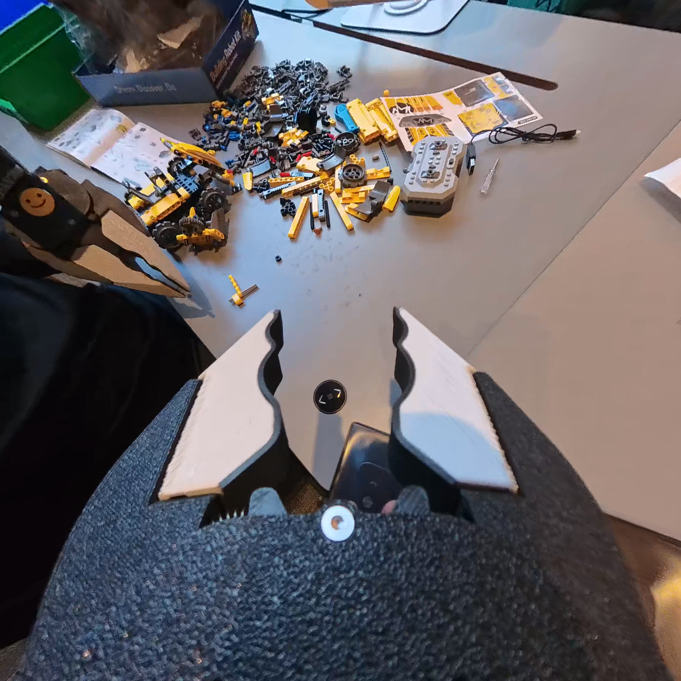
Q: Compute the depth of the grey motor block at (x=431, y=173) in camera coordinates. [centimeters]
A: roughly 33.3 centimeters
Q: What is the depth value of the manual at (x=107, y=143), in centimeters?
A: roughly 55.1 centimeters
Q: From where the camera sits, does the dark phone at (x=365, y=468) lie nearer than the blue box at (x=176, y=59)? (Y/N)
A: Y
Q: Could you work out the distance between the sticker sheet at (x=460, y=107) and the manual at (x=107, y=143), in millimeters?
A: roughly 642 millimeters
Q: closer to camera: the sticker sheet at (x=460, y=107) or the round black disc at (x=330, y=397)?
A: the round black disc
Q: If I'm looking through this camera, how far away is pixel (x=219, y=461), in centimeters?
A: roughly 6.6 centimeters
